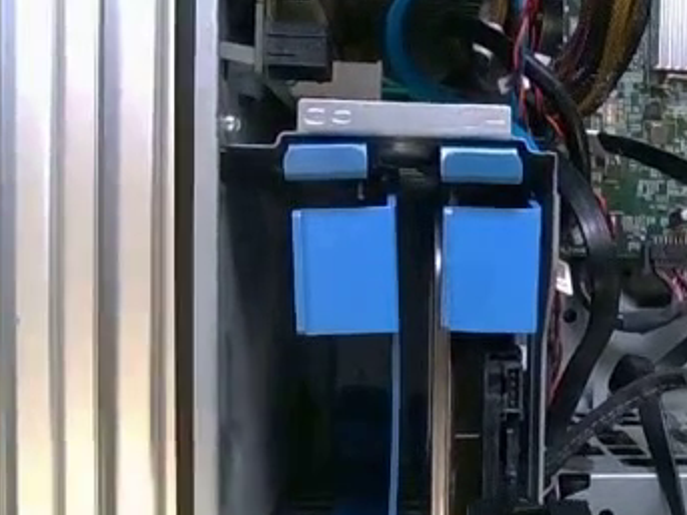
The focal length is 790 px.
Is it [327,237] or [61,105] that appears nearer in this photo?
[327,237]

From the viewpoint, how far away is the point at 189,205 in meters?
0.15

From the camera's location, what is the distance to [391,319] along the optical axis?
0.16m

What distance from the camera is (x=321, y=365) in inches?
12.22

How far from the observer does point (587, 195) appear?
19.8 cm

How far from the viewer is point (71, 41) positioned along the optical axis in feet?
1.08

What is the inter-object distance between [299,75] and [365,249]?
48mm

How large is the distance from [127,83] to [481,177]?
0.21 m

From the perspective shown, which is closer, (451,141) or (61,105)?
(451,141)

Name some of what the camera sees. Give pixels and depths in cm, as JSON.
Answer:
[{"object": "disk", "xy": [487, 281], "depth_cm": 16.3}]

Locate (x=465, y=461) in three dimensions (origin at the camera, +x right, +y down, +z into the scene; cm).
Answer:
(2.7, 4.5, 17.0)

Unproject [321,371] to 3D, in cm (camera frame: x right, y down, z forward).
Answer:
(-0.8, 4.4, 31.0)

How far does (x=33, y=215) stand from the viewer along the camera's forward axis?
0.33 meters

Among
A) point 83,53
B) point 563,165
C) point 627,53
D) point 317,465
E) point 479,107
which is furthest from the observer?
point 83,53

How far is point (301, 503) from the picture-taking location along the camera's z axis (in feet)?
0.89

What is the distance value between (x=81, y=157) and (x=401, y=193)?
0.20m

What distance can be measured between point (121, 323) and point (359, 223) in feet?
0.63

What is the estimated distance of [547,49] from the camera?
0.27 meters
